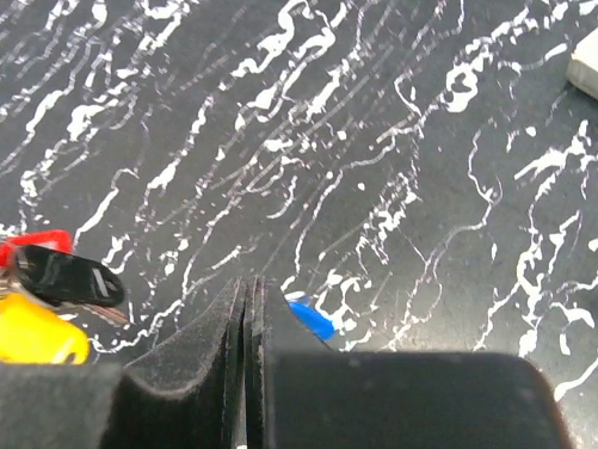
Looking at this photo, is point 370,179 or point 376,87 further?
point 376,87

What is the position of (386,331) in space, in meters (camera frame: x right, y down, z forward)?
(0.057, 0.071, 0.313)

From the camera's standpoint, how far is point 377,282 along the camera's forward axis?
1.071ft

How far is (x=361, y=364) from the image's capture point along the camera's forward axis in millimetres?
35

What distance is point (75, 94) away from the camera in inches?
18.23

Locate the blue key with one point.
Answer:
(309, 317)

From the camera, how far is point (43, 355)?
0.496 ft

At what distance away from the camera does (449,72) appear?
0.38 m

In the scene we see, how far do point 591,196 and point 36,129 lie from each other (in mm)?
484

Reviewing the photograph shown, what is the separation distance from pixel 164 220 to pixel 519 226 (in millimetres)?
266

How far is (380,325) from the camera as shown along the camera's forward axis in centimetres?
31.5

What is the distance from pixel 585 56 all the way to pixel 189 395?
0.36m

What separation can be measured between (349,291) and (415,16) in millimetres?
244

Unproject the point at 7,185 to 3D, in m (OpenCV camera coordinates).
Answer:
(-0.282, -0.038, 0.439)

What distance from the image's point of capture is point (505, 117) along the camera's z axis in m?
0.35

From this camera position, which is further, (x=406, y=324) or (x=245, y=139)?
(x=245, y=139)

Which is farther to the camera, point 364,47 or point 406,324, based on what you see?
point 364,47

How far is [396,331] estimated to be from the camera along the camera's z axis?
311 mm
